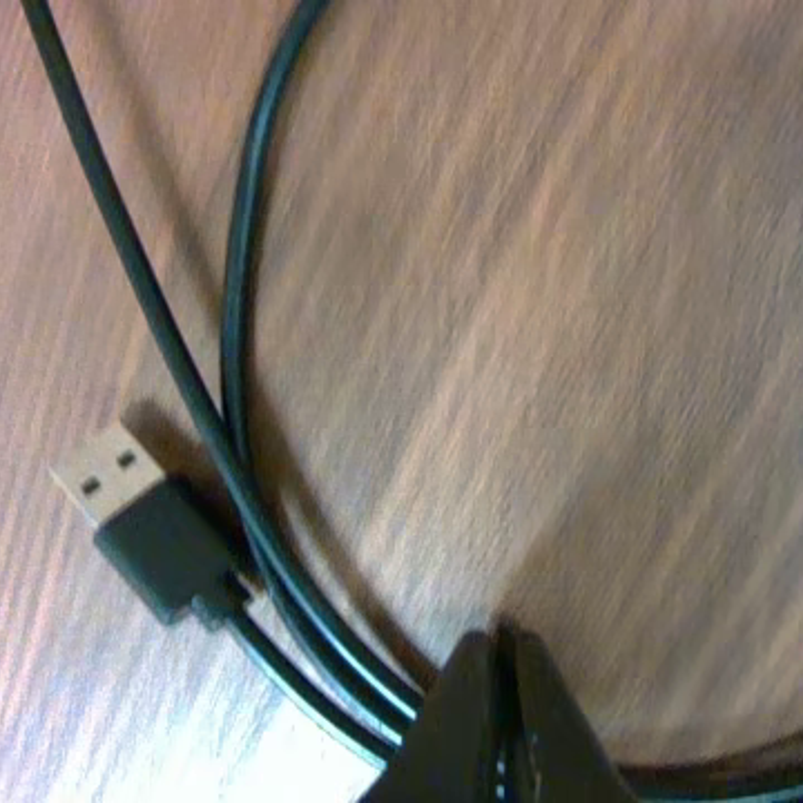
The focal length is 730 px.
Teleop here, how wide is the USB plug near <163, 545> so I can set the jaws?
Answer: Around 1.5 cm, I'd say.
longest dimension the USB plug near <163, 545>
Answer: Estimated 3.4 cm.
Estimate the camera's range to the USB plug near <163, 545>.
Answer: About 10.4 cm.
